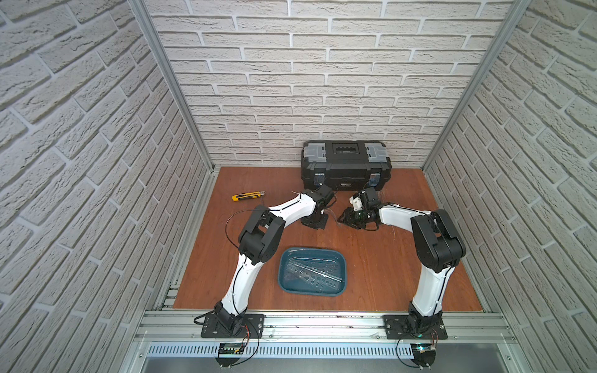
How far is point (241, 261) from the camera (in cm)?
60.2
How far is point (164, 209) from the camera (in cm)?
86.9
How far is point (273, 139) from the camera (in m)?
1.138
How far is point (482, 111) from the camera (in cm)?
87.2
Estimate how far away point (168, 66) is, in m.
0.849
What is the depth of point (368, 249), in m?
0.934
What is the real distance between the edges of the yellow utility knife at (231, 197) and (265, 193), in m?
0.162
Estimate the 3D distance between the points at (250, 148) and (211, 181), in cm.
27.4
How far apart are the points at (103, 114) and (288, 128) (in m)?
0.677
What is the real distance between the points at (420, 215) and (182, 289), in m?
0.854
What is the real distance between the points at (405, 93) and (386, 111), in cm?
10.4
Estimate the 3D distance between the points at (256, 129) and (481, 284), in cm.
115.6
